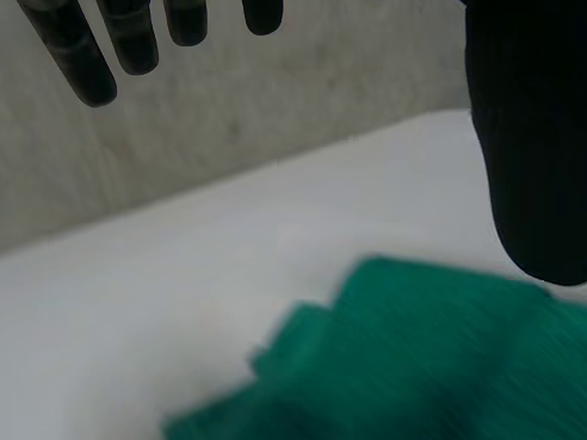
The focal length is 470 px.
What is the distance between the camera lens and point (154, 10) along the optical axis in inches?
24.89

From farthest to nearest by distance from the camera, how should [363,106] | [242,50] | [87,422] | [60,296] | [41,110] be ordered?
[363,106]
[242,50]
[41,110]
[60,296]
[87,422]

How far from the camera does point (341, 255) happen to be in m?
0.415

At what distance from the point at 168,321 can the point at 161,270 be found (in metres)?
0.102

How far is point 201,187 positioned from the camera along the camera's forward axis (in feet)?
2.379

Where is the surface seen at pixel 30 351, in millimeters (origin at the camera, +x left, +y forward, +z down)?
(205, 358, 102)

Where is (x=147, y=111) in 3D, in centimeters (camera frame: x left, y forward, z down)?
(21.0, 66.0, -15.6)

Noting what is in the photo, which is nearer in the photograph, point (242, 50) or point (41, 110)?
point (41, 110)

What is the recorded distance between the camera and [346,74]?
823 mm

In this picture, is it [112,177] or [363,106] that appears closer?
[112,177]

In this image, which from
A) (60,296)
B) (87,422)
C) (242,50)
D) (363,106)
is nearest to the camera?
(87,422)

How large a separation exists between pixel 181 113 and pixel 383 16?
0.417m

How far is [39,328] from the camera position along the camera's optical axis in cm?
38.8

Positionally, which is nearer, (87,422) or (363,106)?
(87,422)

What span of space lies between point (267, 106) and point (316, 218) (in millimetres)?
318

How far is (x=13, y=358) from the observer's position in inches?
13.85

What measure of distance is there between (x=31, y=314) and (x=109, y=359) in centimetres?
14.2

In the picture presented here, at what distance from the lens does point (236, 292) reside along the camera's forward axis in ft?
1.259

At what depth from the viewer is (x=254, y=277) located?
403mm

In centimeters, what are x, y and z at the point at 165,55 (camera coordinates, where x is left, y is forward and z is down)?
(18.3, 65.6, -23.5)

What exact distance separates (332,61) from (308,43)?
5.6 cm

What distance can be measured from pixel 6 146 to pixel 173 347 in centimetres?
42.0

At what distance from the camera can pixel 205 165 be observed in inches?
28.48
